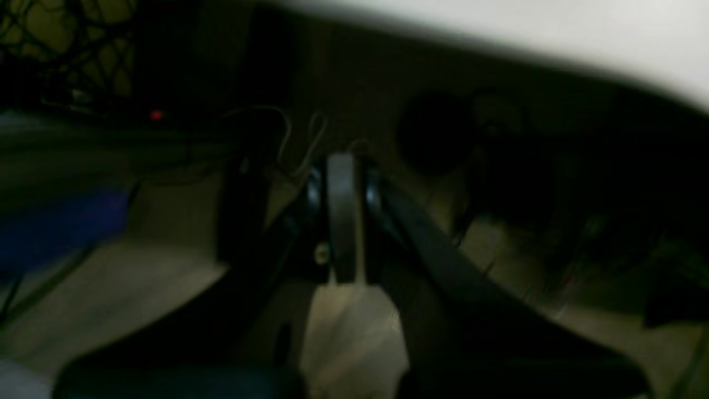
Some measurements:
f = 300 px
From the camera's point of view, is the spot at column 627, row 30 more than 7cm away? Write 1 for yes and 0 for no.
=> 1
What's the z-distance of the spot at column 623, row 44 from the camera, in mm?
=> 128mm
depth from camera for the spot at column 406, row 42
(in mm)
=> 399mm
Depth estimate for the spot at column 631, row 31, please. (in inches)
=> 5.0in
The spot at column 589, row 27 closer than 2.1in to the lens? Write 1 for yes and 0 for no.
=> 0
